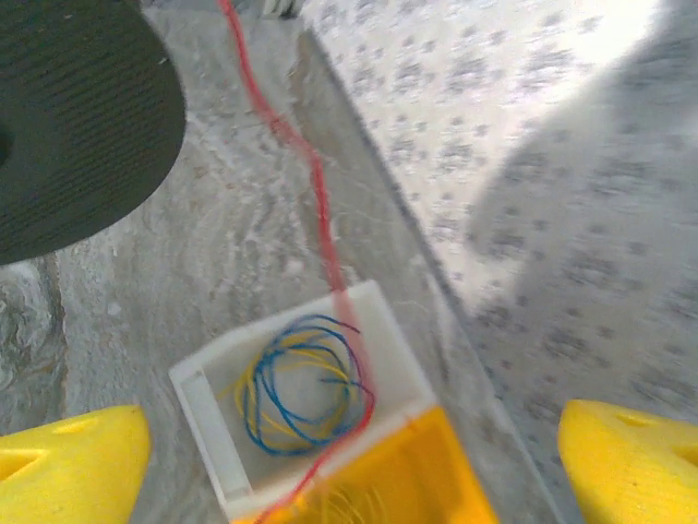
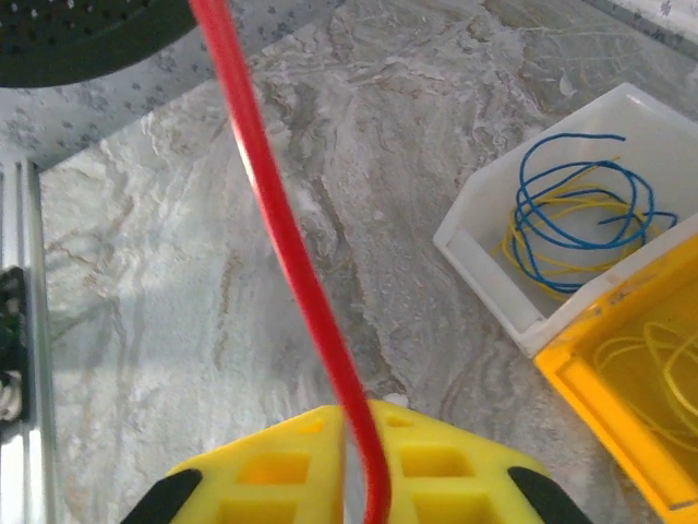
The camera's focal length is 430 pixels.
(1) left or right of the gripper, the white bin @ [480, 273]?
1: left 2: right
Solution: 2
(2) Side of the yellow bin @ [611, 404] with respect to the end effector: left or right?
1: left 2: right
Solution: 2
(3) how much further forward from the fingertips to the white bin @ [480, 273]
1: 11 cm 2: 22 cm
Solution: 2
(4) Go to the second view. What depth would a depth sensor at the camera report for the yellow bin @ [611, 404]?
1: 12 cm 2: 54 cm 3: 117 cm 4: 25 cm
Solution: 4
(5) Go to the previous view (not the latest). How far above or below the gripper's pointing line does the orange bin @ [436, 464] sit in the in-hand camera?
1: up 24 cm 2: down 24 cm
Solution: 2
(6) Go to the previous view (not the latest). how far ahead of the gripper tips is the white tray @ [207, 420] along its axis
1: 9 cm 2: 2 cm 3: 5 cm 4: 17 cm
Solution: 4
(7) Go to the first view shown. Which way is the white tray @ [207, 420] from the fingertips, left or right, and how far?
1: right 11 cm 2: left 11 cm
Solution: 2
